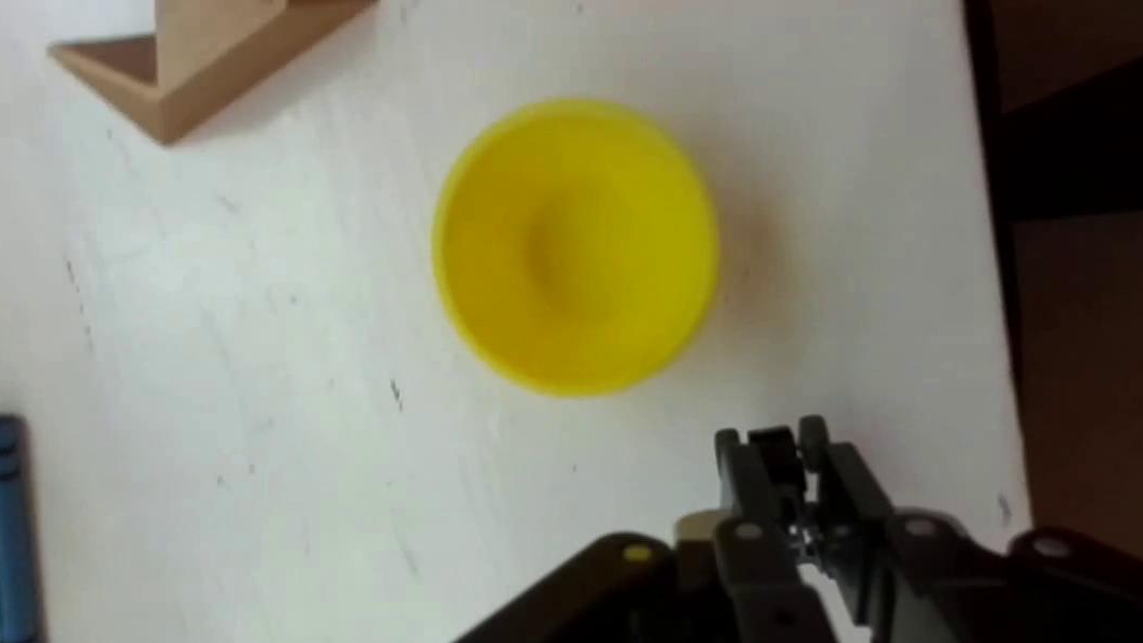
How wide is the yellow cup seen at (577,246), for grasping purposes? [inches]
2.3
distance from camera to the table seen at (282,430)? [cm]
20.3
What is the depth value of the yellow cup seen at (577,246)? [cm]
18.7
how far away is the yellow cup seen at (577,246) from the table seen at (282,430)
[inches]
3.6
